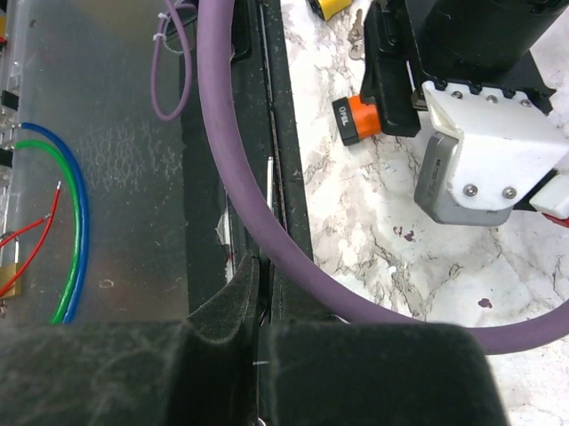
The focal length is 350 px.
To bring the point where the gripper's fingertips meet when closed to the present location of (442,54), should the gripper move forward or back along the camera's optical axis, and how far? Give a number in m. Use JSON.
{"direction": "forward", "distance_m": 0.035}

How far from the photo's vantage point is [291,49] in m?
0.408

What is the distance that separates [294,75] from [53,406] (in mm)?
409

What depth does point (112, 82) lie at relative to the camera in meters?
0.536

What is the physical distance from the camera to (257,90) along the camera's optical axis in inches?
16.43

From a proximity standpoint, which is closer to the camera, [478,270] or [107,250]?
[478,270]

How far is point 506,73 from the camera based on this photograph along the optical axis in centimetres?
18.8

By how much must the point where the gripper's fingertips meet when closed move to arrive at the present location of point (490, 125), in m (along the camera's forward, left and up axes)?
(0.008, -0.098, 0.060)

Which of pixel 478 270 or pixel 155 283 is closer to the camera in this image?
pixel 478 270

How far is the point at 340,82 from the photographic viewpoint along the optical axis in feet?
1.219

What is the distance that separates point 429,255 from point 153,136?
1.243 ft

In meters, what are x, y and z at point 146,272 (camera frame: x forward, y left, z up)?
(0.430, 0.175, -0.071)

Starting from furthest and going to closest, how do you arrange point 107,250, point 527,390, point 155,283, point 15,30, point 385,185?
point 15,30 > point 107,250 > point 155,283 > point 385,185 > point 527,390

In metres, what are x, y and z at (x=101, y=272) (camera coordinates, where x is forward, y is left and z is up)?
(0.463, 0.248, -0.076)

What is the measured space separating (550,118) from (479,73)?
151 millimetres

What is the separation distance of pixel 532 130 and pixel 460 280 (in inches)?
6.40

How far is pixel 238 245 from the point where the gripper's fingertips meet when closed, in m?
0.238

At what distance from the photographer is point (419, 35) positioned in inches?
7.46

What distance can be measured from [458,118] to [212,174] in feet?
1.007

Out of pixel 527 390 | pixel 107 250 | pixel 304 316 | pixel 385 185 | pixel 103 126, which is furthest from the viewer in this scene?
pixel 103 126

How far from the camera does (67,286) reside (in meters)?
0.470

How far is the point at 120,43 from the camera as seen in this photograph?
0.548 meters

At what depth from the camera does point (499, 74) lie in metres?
0.186

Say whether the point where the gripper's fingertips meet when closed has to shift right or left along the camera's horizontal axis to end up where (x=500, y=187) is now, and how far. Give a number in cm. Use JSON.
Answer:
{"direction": "right", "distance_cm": 10.2}

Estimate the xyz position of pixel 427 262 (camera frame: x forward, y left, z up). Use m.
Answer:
(0.300, -0.121, -0.040)

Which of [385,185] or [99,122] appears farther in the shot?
[99,122]

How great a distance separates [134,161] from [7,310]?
0.314 meters
